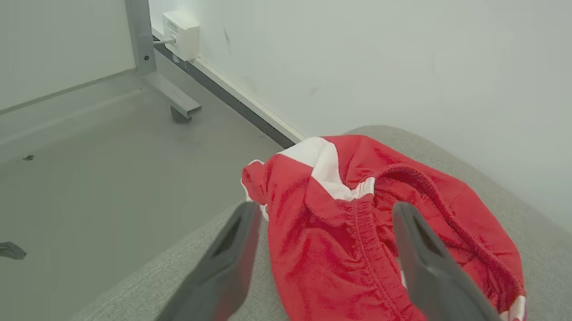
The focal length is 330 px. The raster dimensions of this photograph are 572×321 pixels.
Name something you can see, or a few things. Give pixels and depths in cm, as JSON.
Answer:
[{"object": "pale wall", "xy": [491, 46], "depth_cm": 44.2}]

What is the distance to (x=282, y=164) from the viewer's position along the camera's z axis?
28.5 cm

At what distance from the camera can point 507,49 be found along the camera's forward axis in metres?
0.430

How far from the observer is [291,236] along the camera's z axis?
0.801 feet

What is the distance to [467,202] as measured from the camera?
284 mm

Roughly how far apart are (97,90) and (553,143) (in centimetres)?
94.2

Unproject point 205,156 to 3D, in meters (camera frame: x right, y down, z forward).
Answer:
(-0.172, -0.007, 0.746)

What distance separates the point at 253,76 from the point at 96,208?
1.363 feet

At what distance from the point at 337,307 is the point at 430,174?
172mm

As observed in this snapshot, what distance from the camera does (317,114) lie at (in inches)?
27.16

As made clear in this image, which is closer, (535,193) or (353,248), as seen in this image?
(353,248)

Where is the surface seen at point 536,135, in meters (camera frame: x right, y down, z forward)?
(0.354, -0.038, 0.439)

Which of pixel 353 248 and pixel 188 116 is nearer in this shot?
pixel 353 248

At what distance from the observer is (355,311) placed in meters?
0.203

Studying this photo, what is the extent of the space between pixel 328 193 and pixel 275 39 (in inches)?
19.59

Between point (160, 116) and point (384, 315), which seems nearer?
point (384, 315)

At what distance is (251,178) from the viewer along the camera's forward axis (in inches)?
11.30

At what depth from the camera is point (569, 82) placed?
0.395 meters
